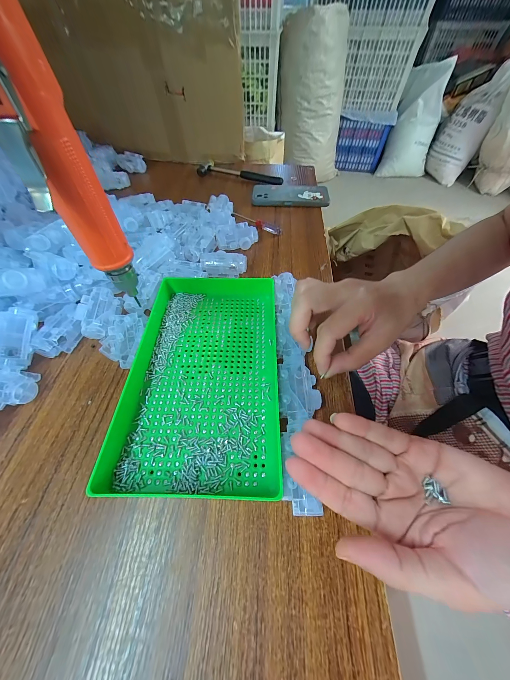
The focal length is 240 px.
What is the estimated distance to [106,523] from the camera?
0.20 m

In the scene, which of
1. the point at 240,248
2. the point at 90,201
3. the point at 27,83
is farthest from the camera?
the point at 240,248

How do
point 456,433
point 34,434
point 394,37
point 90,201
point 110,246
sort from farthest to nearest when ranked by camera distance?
point 394,37 → point 456,433 → point 34,434 → point 110,246 → point 90,201

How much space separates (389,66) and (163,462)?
94.44 inches

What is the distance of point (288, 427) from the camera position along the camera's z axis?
0.22 m

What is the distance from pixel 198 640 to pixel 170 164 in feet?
2.64

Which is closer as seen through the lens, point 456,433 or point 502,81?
point 456,433

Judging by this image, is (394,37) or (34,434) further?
(394,37)

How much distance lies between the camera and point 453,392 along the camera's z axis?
301 millimetres

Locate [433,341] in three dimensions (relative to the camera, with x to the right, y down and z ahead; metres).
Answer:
(0.313, 0.002, 0.413)

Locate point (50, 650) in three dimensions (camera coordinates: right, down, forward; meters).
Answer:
(-0.136, 0.207, 0.157)

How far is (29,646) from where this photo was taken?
158 millimetres

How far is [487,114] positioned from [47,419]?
259.6 centimetres

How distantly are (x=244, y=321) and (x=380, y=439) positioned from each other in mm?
197

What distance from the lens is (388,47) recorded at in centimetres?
139.4

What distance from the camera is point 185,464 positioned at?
0.21 meters

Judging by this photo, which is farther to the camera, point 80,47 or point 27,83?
point 80,47

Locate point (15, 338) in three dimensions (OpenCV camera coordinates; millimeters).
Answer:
(-267, -2, 263)

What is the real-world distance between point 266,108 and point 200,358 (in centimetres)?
187.5

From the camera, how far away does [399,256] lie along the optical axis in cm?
68.3

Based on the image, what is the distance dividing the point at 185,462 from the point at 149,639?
0.11 m

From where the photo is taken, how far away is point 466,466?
0.16m

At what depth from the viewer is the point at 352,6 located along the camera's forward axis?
1.25 meters
